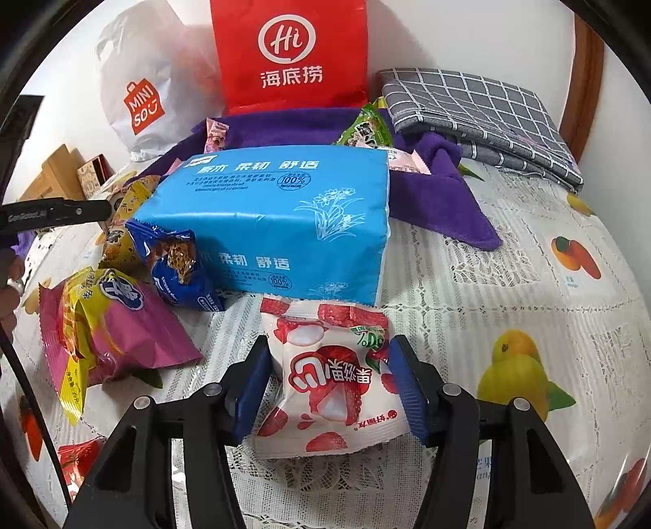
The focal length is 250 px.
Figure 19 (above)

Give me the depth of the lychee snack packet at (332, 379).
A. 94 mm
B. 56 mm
A
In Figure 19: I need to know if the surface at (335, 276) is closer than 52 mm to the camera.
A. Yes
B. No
B
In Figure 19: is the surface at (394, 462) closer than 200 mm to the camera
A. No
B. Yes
B
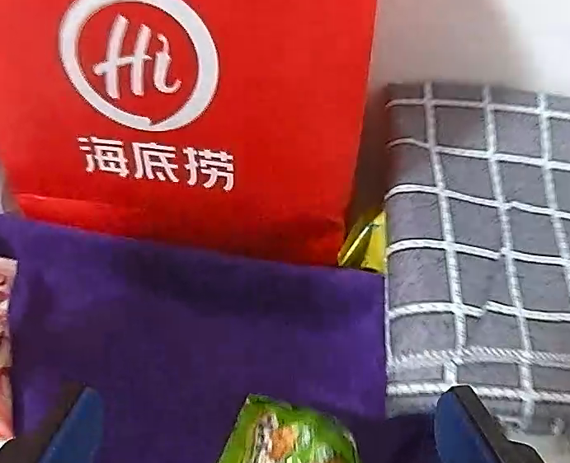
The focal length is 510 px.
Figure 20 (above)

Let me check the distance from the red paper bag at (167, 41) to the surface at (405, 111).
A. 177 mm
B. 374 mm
A
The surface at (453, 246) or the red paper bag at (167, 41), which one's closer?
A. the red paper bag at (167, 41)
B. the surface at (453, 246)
A
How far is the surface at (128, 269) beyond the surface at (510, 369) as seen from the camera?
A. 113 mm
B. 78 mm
B
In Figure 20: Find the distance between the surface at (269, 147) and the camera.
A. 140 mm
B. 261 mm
B
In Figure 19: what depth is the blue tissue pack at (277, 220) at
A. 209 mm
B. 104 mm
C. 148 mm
B
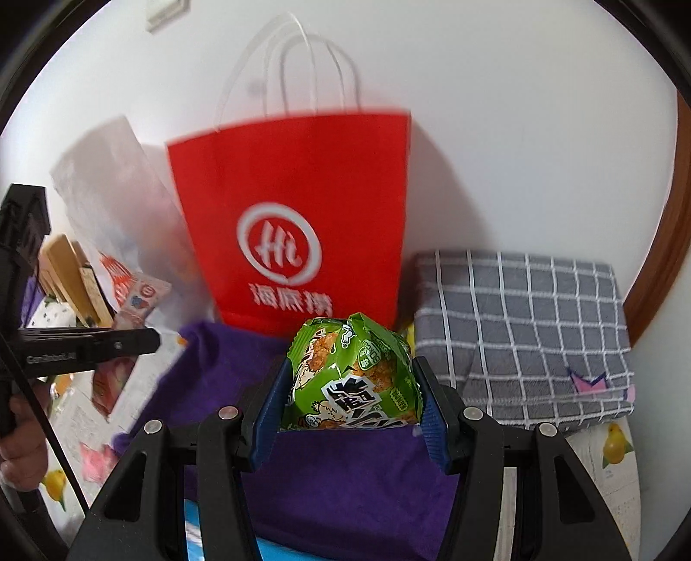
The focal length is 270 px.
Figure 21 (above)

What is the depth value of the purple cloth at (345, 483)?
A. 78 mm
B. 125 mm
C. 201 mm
C
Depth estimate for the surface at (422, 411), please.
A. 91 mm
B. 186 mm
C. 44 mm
A
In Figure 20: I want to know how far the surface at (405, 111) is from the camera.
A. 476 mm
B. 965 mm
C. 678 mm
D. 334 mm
D
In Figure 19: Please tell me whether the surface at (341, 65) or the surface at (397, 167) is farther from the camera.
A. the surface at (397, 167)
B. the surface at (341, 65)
B
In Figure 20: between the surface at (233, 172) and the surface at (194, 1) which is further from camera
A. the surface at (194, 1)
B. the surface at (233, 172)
B
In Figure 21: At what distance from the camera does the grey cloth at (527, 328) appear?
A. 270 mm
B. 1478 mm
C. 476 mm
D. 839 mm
A
